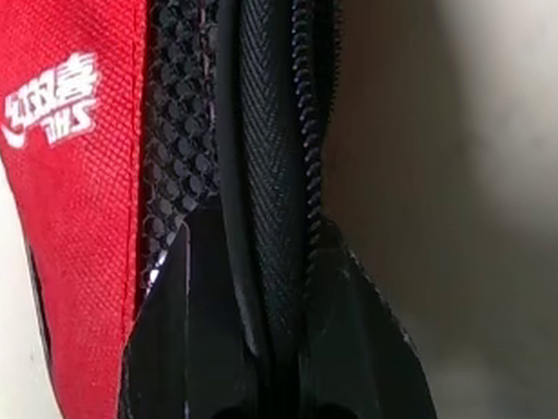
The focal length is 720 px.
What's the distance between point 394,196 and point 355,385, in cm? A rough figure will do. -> Roughly 5cm in a straight line.
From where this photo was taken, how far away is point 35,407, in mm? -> Close to 240mm.
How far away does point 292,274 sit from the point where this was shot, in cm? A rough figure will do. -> Its depth is about 10cm.
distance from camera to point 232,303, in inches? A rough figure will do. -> I'd say 4in.
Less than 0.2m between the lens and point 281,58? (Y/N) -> Y.
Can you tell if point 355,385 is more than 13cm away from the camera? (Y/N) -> N.
